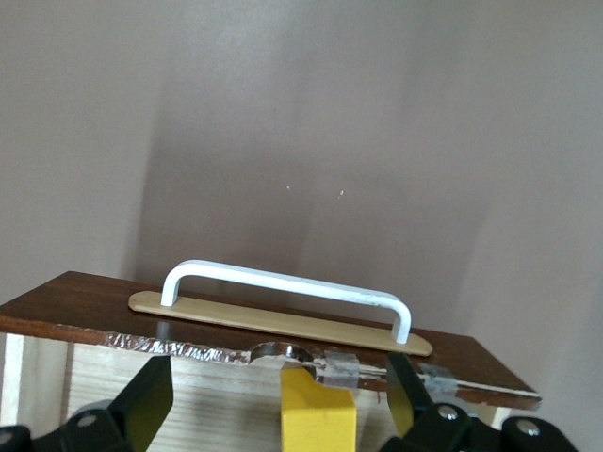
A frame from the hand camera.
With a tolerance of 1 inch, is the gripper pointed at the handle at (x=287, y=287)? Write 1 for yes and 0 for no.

1

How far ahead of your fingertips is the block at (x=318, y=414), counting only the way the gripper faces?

2.3 inches.

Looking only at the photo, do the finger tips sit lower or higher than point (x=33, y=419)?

Higher.

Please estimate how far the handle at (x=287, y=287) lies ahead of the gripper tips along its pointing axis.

2.9 inches.

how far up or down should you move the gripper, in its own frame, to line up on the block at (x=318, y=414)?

Down 2.6 inches.

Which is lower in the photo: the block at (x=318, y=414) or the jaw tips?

The block at (x=318, y=414).

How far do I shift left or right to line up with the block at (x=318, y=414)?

Right 0.8 inches.

